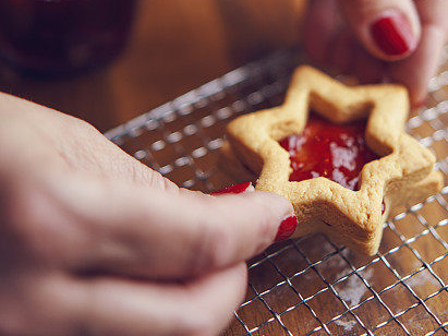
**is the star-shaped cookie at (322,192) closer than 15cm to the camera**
No

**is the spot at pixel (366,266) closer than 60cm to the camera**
Yes

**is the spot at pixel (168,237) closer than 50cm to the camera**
Yes

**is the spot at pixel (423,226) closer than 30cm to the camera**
No

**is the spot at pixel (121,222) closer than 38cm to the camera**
Yes

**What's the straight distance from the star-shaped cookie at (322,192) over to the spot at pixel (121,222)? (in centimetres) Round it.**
~7cm

